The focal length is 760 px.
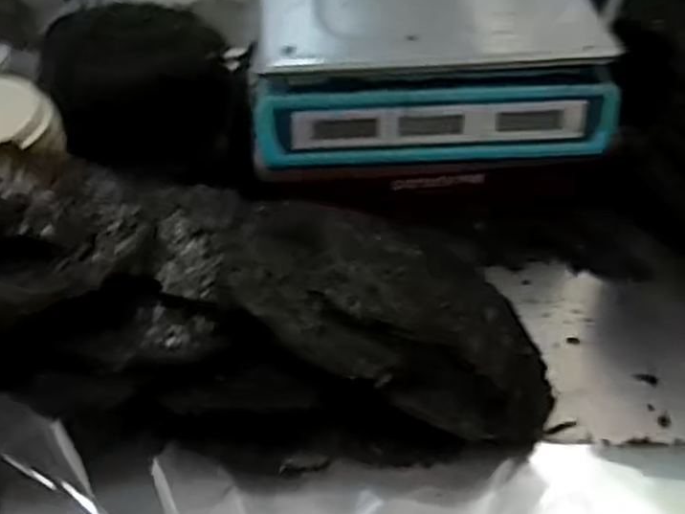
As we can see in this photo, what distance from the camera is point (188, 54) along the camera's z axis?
2.865 feet

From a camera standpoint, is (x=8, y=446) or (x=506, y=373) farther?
(x=506, y=373)

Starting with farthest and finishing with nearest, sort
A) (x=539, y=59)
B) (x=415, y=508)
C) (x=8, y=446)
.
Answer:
(x=539, y=59) > (x=415, y=508) > (x=8, y=446)

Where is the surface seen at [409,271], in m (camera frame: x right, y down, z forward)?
(0.054, 0.012, 0.609)

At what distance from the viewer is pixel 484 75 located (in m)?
0.70

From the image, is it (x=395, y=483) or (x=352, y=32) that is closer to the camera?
(x=395, y=483)

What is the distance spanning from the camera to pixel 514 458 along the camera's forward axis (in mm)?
571

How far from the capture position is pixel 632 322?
70.3 centimetres

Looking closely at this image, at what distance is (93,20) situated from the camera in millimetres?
884

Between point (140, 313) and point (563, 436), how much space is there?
341 mm

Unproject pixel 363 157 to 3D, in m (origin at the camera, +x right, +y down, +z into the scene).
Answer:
(0.019, -0.094, 0.726)

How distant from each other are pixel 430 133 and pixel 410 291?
0.19 m

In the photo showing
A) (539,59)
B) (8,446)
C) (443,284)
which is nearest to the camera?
(8,446)

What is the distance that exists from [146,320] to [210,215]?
11.8cm

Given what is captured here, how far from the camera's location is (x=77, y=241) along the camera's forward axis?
1.705ft

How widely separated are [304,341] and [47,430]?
0.587 ft

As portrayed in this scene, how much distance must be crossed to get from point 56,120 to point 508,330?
497 millimetres

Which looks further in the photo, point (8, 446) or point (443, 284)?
point (443, 284)

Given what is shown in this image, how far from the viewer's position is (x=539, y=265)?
737mm

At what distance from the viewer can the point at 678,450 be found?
1.917 ft

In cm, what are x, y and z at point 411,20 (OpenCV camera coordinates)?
(6.7, -22.9, 75.0)

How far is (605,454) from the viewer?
1.893 feet

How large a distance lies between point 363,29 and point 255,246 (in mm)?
281
